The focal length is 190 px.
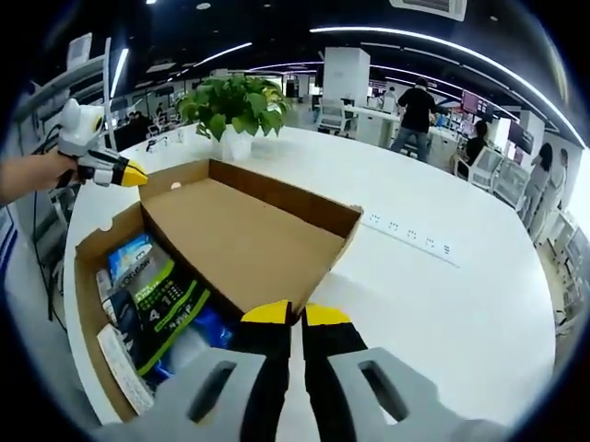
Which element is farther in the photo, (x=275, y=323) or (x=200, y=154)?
(x=200, y=154)

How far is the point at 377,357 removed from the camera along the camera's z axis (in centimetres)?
5.2

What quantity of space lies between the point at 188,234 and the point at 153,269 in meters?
0.073

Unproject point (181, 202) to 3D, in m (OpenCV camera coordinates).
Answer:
(-0.179, -0.024, 0.266)

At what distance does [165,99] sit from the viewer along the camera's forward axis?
441.8 centimetres

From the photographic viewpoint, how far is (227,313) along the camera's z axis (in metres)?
0.148

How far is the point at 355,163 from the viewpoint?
0.613 metres

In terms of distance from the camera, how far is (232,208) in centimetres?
26.0

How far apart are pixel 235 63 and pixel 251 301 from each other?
290.11 inches

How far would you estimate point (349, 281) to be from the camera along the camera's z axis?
0.830 ft

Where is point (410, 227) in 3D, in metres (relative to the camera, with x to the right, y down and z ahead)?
(0.235, 0.022, 0.347)

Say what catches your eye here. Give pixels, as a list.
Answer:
- open box [92, 276]

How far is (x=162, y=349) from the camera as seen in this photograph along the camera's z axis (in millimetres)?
110

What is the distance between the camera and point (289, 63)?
4.874 metres

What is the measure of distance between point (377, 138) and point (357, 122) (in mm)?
409

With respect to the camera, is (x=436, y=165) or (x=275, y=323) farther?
(x=436, y=165)

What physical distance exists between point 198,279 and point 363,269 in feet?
0.727

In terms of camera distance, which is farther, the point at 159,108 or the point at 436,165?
the point at 159,108
